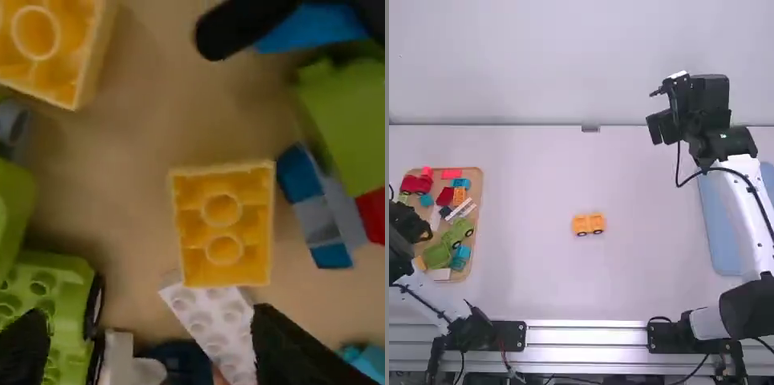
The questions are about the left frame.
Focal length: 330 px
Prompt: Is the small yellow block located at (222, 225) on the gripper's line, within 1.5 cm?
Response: no

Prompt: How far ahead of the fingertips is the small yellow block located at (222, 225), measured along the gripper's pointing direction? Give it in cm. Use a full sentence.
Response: The small yellow block located at (222, 225) lies ahead of the gripper tips, along the gripper axis, by 3.1 cm.

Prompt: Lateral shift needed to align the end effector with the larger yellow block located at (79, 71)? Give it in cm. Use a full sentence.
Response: To be in line with the larger yellow block located at (79, 71), the fingertips should slide 2.1 cm left.

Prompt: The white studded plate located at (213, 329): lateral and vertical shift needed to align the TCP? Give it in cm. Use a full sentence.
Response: Pointing the fingers straight at the white studded plate located at (213, 329) calls for a shift of 3.0 cm right and 5.0 cm down.

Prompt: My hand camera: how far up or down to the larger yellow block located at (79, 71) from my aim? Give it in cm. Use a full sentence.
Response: To bring the jaws onto the larger yellow block located at (79, 71) vertically in the wrist view, the gripper should travel 6.6 cm up.

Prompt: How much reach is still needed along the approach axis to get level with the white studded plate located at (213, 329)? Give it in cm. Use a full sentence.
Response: Depth-wise, along the approach, the white studded plate located at (213, 329) lies in front of the fingers by 4.5 cm.

